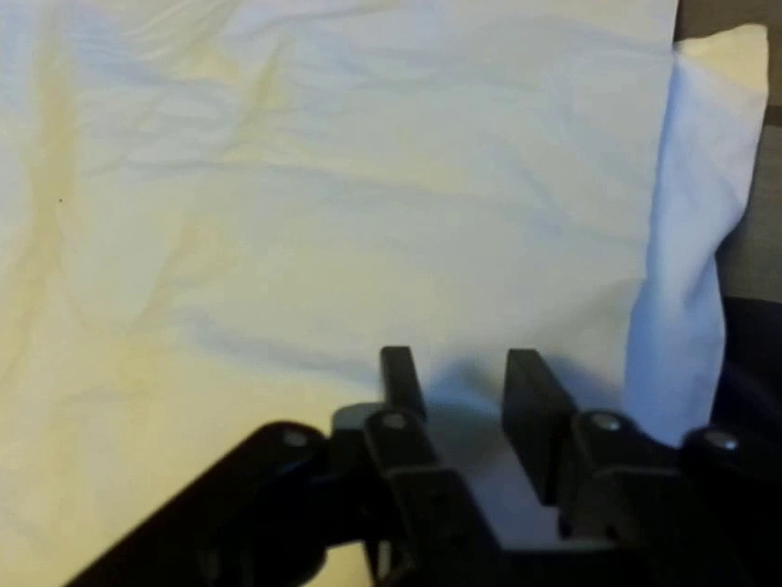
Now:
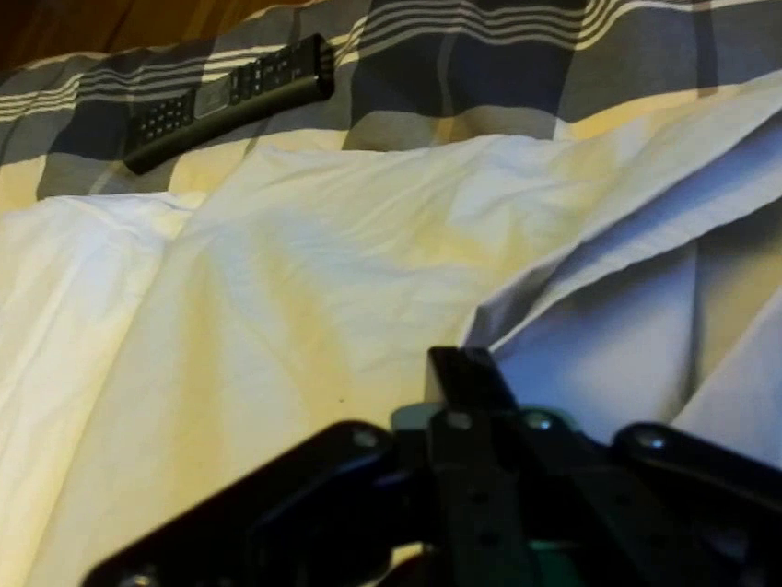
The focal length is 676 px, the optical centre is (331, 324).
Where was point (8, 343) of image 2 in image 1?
out of view
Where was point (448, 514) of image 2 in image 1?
on the gripper
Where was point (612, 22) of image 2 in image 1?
out of view
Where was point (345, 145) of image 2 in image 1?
out of view
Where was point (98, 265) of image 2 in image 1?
out of view
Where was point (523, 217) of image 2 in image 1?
[288, 40]
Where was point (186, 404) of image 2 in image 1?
out of view
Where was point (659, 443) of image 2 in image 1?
on the gripper
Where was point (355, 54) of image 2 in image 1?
out of view
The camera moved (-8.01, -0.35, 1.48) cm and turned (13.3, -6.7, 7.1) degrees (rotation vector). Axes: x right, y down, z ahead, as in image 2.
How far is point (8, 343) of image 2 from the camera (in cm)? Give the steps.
In image 1: out of view, so can't triangulate
Estimated depth ≈ 43.8 cm
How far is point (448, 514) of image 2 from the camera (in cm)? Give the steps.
In image 1: it moves with the camera, so can't triangulate
Estimated depth ≈ 9.3 cm
